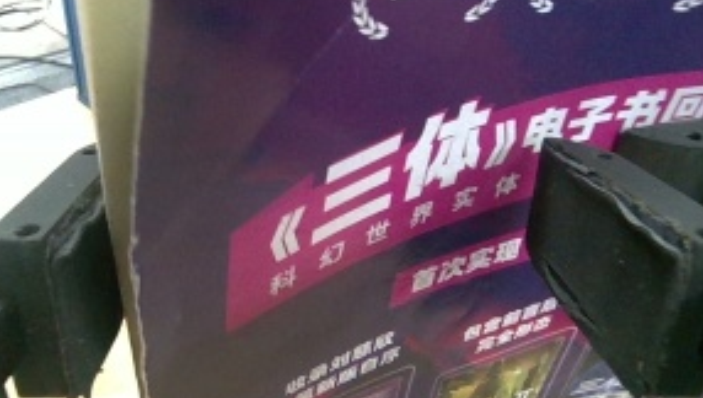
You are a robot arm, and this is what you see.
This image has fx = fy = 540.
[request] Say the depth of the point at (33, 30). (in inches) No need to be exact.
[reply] The depth is 70 in.
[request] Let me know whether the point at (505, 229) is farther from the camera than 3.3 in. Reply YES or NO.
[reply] YES
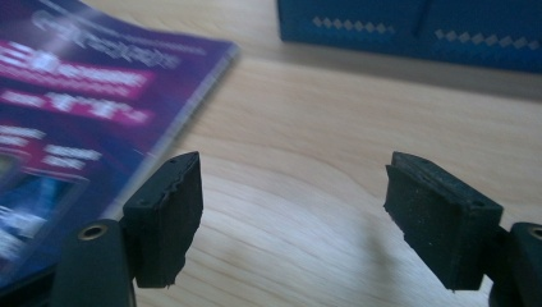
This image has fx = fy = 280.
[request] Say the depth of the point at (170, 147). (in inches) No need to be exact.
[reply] The depth is 6 in.
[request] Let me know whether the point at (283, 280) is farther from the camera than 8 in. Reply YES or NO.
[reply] NO
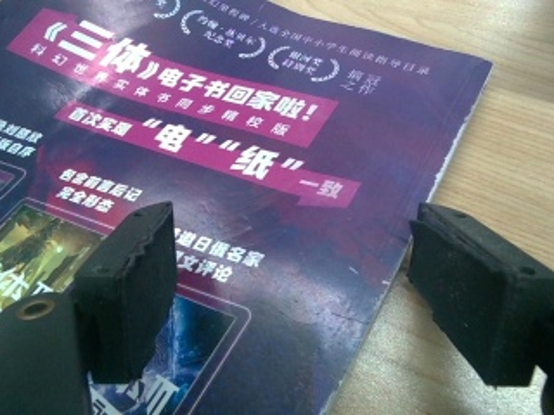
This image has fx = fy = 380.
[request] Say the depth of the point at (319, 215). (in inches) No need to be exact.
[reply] The depth is 4 in.
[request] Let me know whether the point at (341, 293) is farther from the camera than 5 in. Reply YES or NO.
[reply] NO
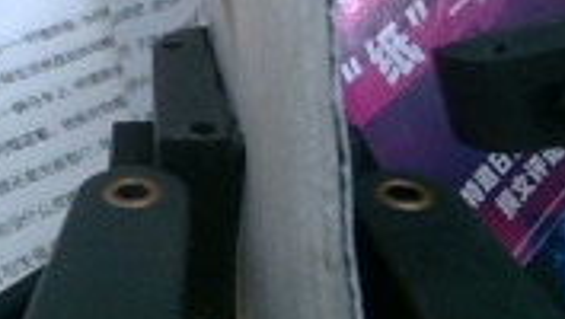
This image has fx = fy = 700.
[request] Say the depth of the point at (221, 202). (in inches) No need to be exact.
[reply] The depth is 3 in.
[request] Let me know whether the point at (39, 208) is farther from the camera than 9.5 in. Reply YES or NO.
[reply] NO
